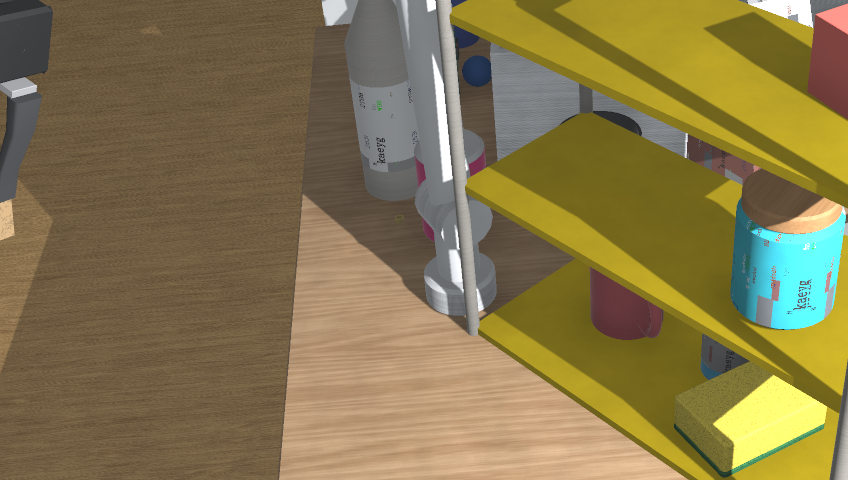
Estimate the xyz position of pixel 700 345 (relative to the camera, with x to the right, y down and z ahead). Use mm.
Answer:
(261, 100, 1192)

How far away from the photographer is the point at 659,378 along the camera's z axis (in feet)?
3.814

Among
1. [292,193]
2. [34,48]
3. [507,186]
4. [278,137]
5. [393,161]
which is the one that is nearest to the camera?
[34,48]

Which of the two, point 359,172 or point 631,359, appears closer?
point 631,359

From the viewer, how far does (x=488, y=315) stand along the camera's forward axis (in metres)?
1.254

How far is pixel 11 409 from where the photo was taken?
2.383 meters

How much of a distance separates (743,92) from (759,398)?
0.306 metres

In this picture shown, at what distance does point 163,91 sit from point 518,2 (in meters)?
2.379

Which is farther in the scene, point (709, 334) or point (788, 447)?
point (788, 447)

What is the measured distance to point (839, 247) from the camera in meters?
0.914

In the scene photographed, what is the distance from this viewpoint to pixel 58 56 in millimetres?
3491

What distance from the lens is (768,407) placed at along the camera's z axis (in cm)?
106.7

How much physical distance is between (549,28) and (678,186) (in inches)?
8.03

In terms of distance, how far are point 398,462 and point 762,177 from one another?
0.415m

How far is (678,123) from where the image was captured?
0.878 metres

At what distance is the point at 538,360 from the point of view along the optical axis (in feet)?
3.925

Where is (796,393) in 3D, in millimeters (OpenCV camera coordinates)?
(318, 131, 1076)

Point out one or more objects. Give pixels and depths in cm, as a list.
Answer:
- jar [785, 253]: 89.8 cm
